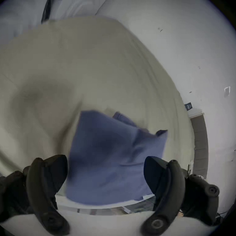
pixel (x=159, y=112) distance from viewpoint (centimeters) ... 34.2
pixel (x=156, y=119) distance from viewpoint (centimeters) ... 30.7
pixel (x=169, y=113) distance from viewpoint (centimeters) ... 43.9
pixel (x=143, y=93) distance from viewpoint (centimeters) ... 28.9
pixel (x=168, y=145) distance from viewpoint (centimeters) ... 35.5
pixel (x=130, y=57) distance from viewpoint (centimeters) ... 30.5
